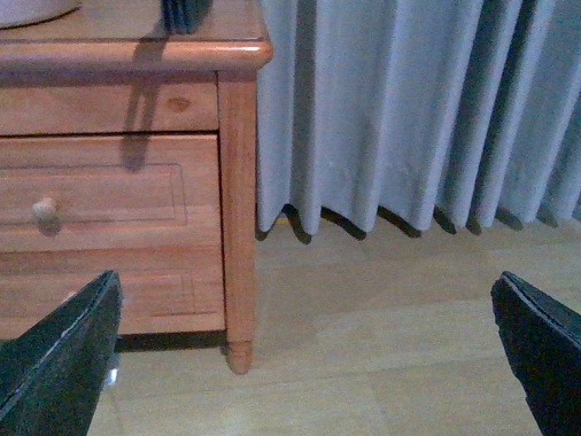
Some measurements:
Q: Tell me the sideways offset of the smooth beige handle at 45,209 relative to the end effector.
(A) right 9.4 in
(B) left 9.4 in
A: B
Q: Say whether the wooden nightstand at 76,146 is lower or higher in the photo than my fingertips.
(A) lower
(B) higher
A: B
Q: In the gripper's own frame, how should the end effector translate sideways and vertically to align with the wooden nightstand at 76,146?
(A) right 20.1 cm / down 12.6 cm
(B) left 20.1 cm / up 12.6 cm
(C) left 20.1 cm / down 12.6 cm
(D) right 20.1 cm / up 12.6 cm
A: C
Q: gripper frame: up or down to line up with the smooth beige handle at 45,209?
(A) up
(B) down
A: B
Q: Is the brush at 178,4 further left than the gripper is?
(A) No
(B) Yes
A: B
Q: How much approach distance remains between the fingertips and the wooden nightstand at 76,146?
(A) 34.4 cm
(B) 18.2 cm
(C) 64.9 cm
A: A
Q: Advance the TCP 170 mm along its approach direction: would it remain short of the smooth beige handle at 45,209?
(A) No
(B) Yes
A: B
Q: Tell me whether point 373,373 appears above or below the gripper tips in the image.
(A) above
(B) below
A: B
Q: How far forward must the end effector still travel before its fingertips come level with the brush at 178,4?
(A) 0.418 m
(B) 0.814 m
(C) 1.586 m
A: A
